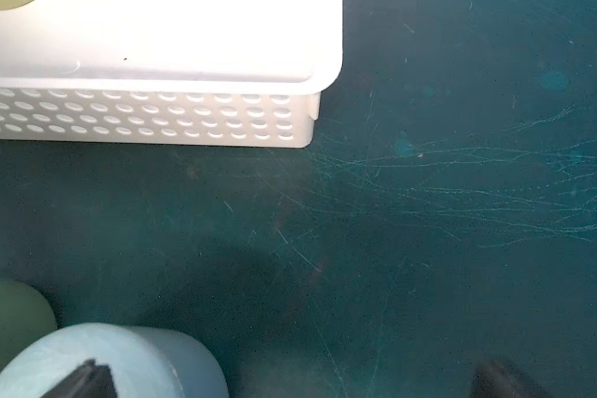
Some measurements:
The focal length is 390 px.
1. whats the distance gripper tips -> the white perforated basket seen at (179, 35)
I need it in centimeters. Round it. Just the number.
27
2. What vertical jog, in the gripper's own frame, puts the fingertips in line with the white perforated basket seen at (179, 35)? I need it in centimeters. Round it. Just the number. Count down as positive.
-4
